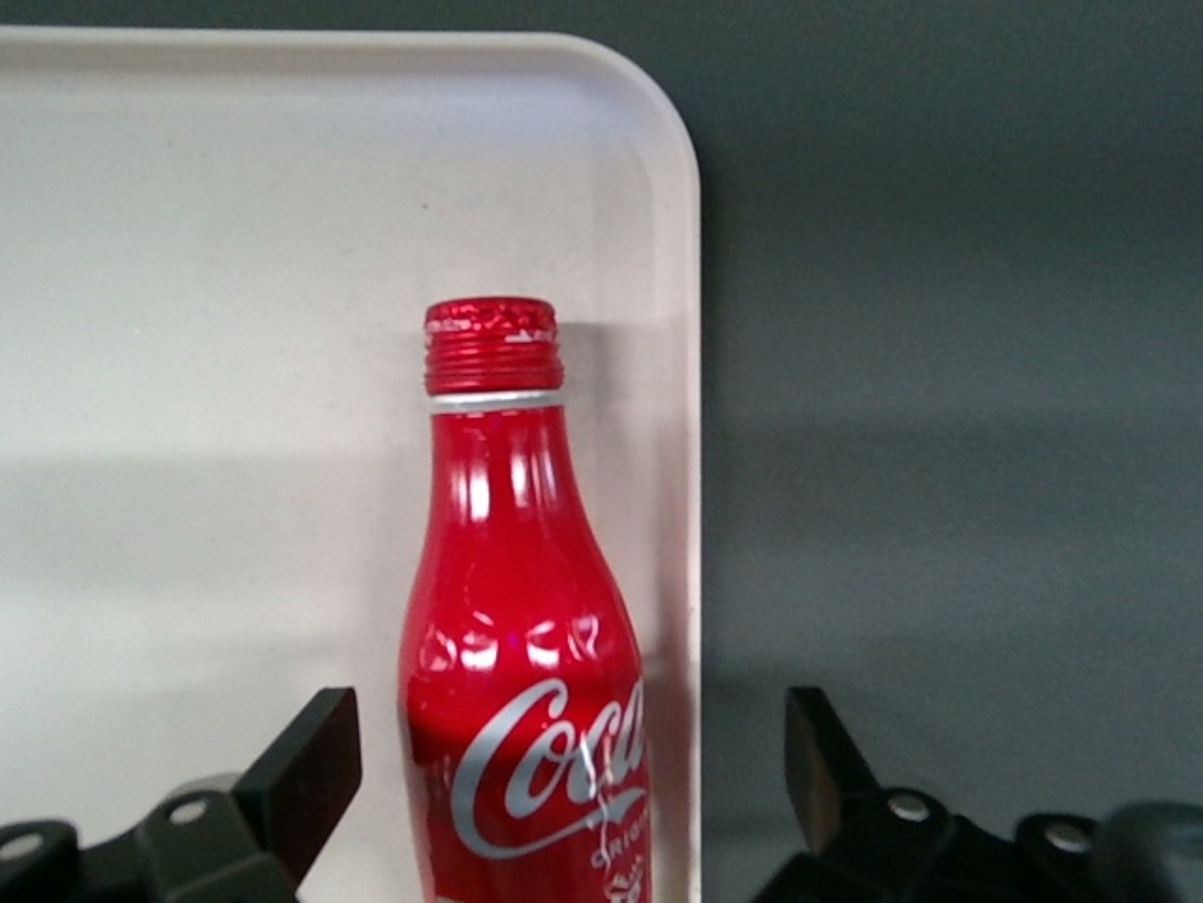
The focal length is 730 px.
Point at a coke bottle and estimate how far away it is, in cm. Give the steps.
Pixel: (517, 640)
Endpoints: (409, 609), (621, 596)
Apparent span = sqrt((621 - 409)**2 + (609 - 596)**2) = 212 px
True span ~ 4.3 cm
Depth = focal length * true span / apparent span = 730 * 4.3 / 212 = 14.8 cm
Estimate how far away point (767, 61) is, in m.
0.179
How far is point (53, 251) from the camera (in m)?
0.171
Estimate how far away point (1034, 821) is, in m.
0.093
